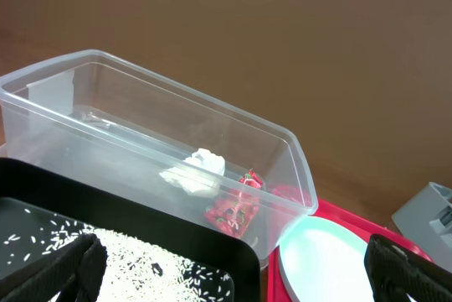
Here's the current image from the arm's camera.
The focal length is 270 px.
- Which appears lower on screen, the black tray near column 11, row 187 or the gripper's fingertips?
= the gripper's fingertips
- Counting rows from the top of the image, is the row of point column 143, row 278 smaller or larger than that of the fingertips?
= larger
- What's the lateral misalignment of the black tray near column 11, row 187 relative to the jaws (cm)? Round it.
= 21 to the left
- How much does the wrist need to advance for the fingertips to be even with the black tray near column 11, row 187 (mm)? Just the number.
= 142
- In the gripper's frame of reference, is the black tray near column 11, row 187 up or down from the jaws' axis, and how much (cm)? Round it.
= 7 down
